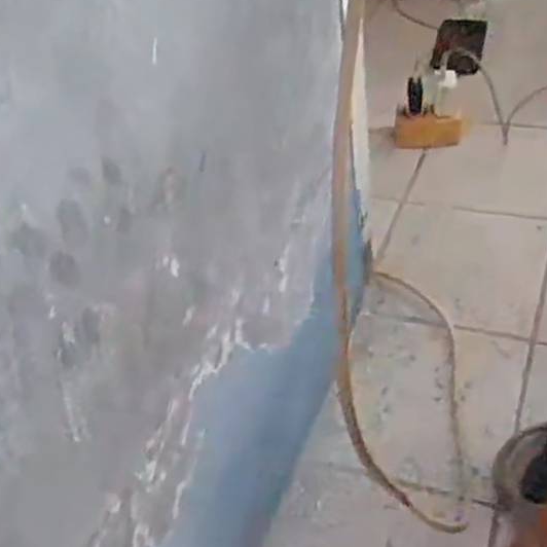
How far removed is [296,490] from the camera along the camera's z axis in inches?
28.08

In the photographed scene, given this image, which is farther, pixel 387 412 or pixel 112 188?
pixel 387 412

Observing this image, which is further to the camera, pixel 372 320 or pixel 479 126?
pixel 479 126

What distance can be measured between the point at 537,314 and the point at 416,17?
752 mm

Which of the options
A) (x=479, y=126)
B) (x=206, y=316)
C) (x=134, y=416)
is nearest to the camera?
(x=134, y=416)

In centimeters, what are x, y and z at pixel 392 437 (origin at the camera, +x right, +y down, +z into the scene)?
(12.0, 16.4, 73.7)

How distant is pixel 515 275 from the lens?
34.25 inches

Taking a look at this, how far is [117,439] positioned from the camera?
409 millimetres

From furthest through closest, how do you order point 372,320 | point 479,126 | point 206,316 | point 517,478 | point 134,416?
point 479,126 > point 372,320 > point 517,478 > point 206,316 > point 134,416

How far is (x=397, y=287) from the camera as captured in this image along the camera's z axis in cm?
86.8

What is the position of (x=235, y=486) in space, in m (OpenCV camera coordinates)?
(-0.035, 0.203, 0.712)

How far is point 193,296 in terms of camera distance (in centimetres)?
46.0

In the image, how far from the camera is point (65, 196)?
33.3 centimetres

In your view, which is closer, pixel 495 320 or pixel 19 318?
pixel 19 318

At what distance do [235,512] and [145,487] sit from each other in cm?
27.6

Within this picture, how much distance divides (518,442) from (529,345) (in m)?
0.16

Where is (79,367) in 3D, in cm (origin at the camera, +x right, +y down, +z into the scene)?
(-9.1, 4.5, 35.9)

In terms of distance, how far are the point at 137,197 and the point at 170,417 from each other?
0.15m

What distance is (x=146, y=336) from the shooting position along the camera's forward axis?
16.33 inches

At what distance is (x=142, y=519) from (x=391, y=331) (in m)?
0.45

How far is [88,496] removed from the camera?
400mm

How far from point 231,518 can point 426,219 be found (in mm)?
463

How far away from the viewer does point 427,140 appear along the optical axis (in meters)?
1.06
